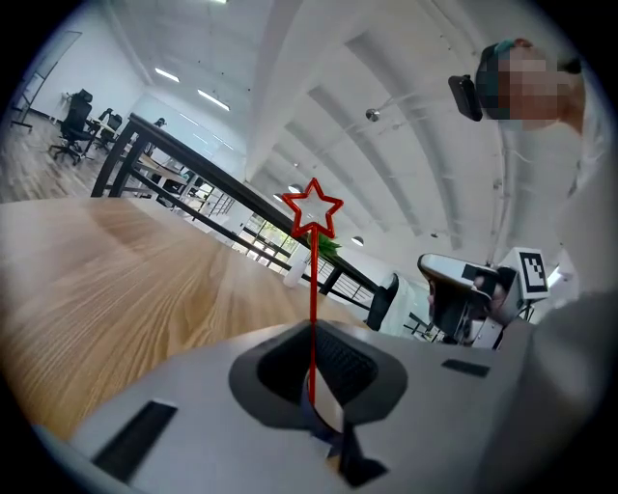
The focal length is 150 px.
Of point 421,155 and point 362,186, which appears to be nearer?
point 421,155

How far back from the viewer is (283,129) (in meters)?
3.571

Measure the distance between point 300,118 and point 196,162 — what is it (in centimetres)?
394.4

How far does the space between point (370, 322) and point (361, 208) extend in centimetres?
499.3

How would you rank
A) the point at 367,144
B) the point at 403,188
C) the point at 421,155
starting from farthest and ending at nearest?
1. the point at 403,188
2. the point at 367,144
3. the point at 421,155

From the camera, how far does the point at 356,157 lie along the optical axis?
338.1 cm

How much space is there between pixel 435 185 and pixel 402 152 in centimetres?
98.2

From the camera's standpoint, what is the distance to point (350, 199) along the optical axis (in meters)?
5.077

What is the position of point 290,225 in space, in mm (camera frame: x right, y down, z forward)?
(-102, -115, 749)

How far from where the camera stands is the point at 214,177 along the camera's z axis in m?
0.561

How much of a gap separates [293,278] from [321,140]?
4277 mm

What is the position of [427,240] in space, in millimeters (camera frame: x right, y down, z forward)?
(4071, -231, 4258)

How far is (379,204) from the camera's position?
458.8 centimetres

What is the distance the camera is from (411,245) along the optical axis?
15.605 ft

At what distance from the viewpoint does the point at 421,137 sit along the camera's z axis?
5.684 feet

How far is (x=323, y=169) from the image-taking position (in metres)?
4.461

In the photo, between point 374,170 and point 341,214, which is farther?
point 341,214

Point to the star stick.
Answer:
(312, 280)
